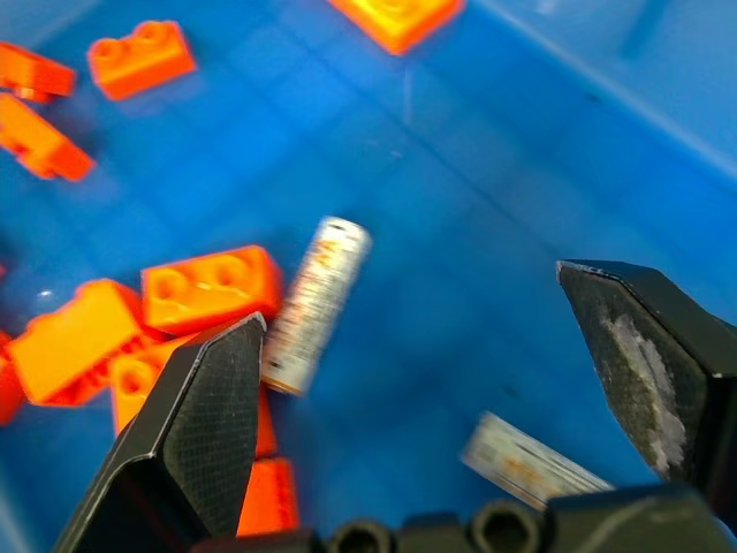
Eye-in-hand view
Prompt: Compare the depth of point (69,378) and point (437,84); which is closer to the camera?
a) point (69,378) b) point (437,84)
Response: a)

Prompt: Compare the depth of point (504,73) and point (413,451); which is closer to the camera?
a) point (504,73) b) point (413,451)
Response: b)

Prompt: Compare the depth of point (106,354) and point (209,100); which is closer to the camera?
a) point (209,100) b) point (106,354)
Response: b)

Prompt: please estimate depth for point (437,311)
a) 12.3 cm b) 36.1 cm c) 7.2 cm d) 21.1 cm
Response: a)

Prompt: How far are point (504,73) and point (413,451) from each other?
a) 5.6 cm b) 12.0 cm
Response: b)

